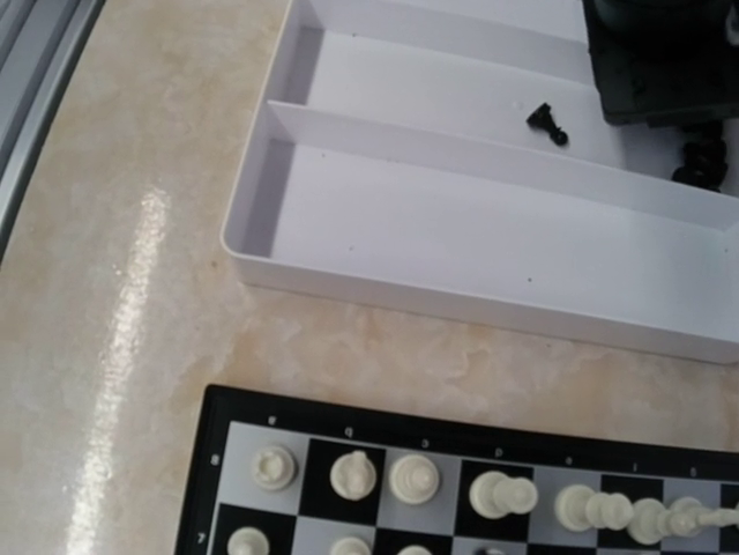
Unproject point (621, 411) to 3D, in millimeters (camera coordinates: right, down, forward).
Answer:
(123, 64, 265)

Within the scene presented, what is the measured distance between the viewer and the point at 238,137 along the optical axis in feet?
0.98

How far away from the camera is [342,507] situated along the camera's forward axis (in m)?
0.23

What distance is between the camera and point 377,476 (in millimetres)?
230

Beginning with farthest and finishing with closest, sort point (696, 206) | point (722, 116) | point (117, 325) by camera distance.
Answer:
point (696, 206) → point (117, 325) → point (722, 116)

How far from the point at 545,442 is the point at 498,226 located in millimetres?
109

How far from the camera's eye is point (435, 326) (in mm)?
271

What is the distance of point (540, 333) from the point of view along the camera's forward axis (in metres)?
0.27

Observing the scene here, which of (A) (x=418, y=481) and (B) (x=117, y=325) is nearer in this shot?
(A) (x=418, y=481)

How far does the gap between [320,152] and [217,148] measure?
0.05 metres

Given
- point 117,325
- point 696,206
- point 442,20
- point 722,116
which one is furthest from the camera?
point 442,20

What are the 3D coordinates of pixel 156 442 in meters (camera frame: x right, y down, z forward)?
(-0.090, 0.071, 0.243)

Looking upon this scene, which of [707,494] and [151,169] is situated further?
[151,169]

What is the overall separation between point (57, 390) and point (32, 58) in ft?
0.64

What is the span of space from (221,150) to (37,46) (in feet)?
0.46

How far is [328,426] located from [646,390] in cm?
15.6

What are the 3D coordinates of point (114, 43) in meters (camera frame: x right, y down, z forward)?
(-0.145, -0.136, 0.314)

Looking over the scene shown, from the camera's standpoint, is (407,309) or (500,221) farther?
(500,221)

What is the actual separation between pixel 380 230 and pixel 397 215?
0.47 inches

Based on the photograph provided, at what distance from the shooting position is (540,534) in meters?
0.23

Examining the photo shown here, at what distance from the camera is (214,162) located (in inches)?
11.47

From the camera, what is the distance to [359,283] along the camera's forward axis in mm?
246

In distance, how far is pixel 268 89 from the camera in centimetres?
27.2
